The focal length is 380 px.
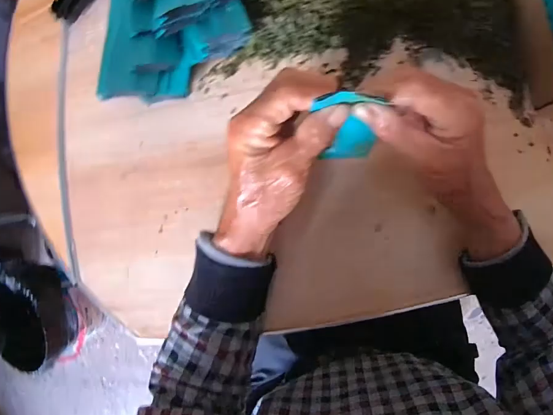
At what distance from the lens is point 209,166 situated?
0.381m

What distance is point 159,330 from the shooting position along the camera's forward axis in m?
0.391

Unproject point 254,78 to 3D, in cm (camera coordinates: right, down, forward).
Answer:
(-2.5, -13.2, 37.7)

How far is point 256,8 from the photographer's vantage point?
352 millimetres

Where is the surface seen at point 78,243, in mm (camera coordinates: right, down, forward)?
(-235, 48, 403)

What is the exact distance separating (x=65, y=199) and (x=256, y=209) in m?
0.266

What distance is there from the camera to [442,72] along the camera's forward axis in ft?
1.172

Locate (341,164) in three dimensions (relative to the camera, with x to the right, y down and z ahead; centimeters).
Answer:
(6.7, -4.4, 38.5)

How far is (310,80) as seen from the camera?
0.859 ft

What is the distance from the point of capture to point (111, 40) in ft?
1.164

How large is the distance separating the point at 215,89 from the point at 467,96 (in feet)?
0.832

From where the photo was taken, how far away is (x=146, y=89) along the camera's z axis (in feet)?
1.179

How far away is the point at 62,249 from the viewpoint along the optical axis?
402mm

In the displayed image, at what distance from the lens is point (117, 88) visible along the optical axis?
13.78 inches
